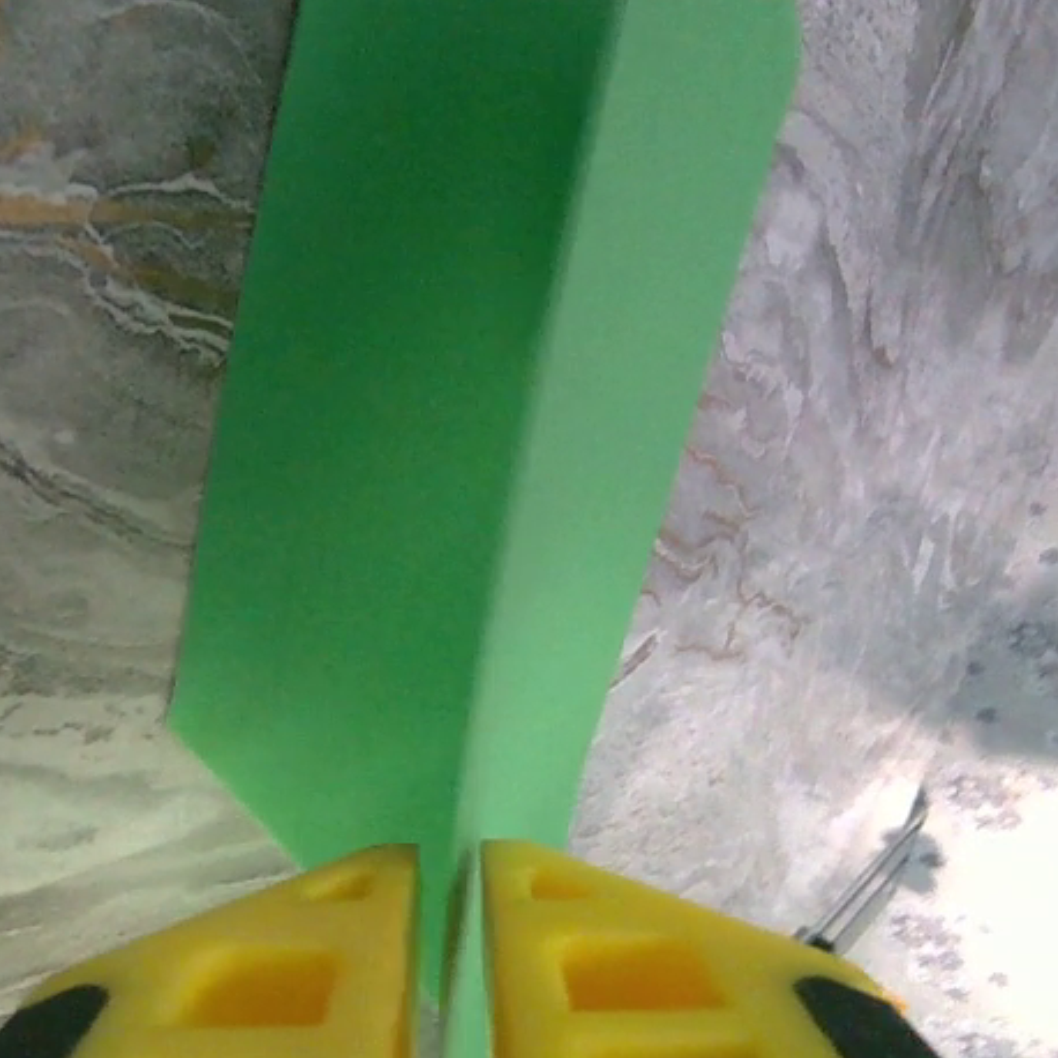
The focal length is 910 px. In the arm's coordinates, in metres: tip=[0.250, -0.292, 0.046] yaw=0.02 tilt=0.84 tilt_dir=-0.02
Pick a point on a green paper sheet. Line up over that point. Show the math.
Green paper sheet: pixel (516, 179)
Spot straight below the gripper: (444, 889)
Error right in the image ≈ 0.016 m
Error up in the image ≈ 0.066 m
Image right, in the arm's axes = (cos(yaw), sin(yaw)) = (cos(0.02), sin(0.02)) = (1.000, 0.020)
Image up, in the arm's axes = (-sin(yaw), cos(yaw)) = (-0.020, 1.000)
Move = error right × image right + error up × image up = 0.016 × (1.000, 0.020) + 0.066 × (-0.020, 1.000) = (0.015, 0.066) m
New position = tip + move = (0.250, -0.292) + (0.015, 0.066) = (0.265, -0.226) m
Length of the move = √(0.015² + 0.066²) = 0.068 m
Lined up already (within 0.02 m)? 0.068 ≥ 0.02, so no
